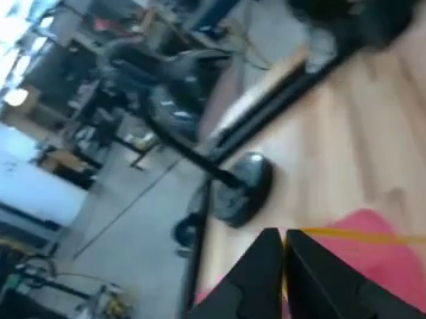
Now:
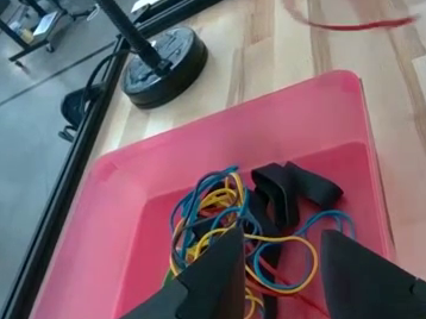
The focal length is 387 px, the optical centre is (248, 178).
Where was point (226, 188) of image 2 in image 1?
hidden
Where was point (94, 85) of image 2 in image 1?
[195, 212]
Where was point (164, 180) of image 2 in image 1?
hidden
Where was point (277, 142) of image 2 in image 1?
hidden
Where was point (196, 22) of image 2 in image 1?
[263, 139]
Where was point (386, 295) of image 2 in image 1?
on the gripper
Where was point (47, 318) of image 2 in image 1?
out of view
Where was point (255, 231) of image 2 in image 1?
out of view
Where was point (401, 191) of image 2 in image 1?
out of view
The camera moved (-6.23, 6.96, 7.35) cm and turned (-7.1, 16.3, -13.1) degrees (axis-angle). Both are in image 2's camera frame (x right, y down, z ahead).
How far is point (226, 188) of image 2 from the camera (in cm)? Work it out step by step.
Same point in image 1: hidden, so can't triangulate
Estimated depth ≈ 30.1 cm
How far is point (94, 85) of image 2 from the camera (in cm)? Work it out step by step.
Same point in image 1: (195, 212)
Lens distortion: small
Corrected for the turn = (195, 212) rotated by (7.1, -16.3, 13.1) degrees = (75, 138)
Shift in y = 138 - 85 = 53 px
Pixels from centre = 138 - 178 = -40 px
Depth = (focal length × move down - pixels from centre × move ahead) / shift = (387 × 6.96 - (-40) × 7.35) / 53 = (2693.52 - (-294)) / 53 = 2987.52 / 53 = 56.4 cm
